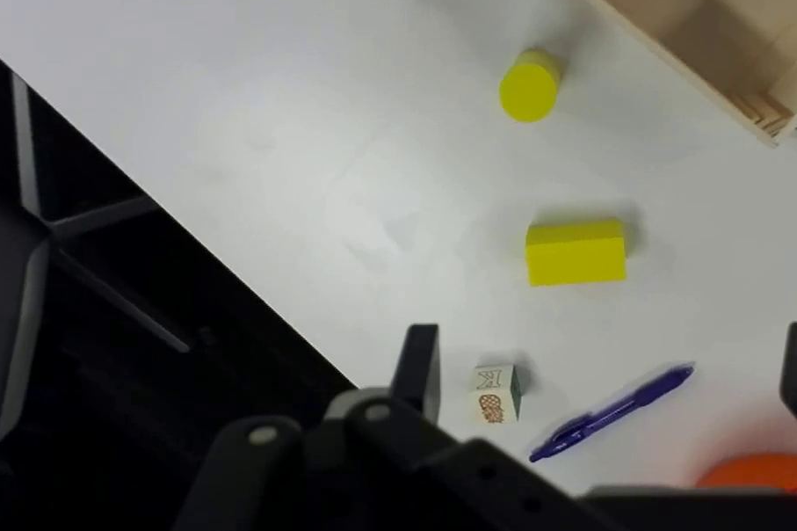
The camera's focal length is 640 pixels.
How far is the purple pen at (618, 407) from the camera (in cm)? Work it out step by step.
Real span ≈ 13.9 cm
Endpoints: (529, 455), (693, 368)
Apparent span = sqrt((693 - 529)^2 + (455 - 368)^2) = 186 px
Depth = focal length * real span / apparent span = 640 * 13.9 / 186 = 47.8 cm
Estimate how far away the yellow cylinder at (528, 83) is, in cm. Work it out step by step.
Real span ≈ 2.8 cm
Endpoints: (509, 69), (554, 102)
Apparent span = sqrt((554 - 509)^2 + (102 - 69)^2) = 56 px
Depth = focal length * real span / apparent span = 640 * 2.8 / 56 = 32.0 cm
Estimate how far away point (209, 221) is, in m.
0.440
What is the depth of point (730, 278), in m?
0.412
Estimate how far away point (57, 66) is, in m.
0.409
